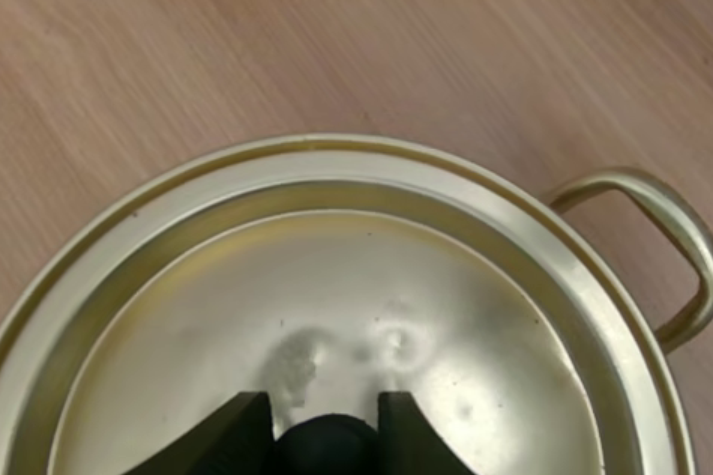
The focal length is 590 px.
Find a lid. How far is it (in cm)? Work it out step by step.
Position in the image: (324, 272)
Edge pixels: (3, 326), (676, 397)
Apparent size = sqrt((676 - 3)^2 + (397 - 326)^2) = 677 px
Actual size ≈ 17.7 cm
Depth = focal length * actual size / apparent size = 590 * 17.7 / 677 = 15.4 cm
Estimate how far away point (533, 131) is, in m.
0.253
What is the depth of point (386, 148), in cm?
16.5
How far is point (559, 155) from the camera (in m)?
0.251
